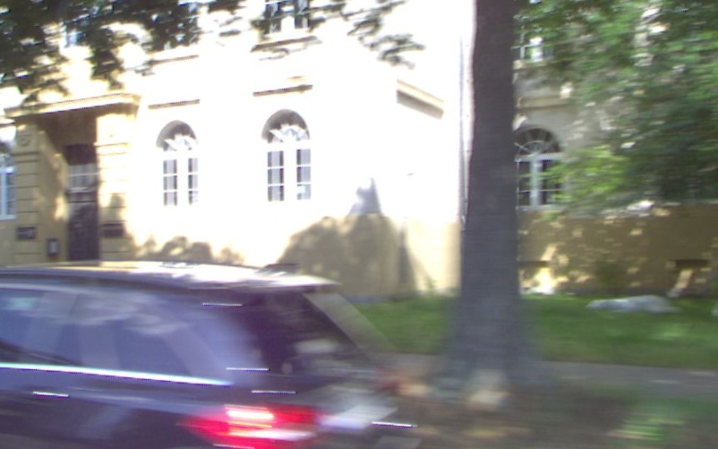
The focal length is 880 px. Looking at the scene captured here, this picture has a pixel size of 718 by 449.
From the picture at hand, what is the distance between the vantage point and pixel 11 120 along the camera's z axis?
83.8 ft

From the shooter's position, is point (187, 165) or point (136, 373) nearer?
point (136, 373)

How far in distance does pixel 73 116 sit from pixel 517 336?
20.4 metres

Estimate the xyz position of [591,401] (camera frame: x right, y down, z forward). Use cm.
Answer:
(169, 127, 679)

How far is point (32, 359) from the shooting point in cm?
391

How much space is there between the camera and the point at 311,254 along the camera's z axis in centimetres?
2133

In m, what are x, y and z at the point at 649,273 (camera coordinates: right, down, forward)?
(7.53, 1.29, 24.64)

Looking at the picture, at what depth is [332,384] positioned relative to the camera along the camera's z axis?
150 inches

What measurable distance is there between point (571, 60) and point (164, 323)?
26.8 feet

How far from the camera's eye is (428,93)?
2461cm

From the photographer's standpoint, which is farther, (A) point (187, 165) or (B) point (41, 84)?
(A) point (187, 165)

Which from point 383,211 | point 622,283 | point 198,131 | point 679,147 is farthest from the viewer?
point 622,283

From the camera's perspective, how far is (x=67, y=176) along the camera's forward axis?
25231 mm

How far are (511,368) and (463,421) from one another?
68cm

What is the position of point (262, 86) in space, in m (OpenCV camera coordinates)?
(-2.45, -3.32, 22.09)

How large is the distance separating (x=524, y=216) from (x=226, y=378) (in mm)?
4189

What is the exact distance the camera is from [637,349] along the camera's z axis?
1170 cm

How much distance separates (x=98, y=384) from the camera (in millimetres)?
3608

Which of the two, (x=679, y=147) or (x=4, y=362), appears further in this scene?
(x=679, y=147)

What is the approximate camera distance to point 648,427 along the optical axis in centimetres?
626

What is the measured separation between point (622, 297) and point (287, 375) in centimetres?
2004

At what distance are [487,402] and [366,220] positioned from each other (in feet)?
46.2

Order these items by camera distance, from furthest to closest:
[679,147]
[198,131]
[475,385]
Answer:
1. [198,131]
2. [679,147]
3. [475,385]
